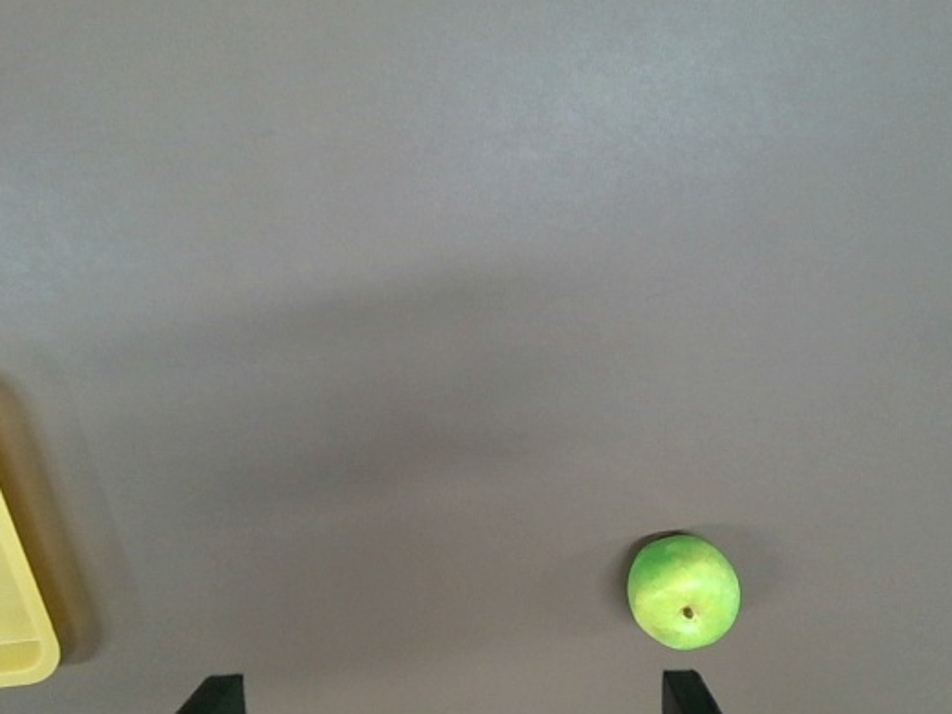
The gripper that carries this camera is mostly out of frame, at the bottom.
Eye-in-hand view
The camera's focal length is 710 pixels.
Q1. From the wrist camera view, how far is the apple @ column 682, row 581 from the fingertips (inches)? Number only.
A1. 14.7

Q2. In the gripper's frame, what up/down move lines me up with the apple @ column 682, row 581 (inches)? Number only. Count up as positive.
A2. -3.5

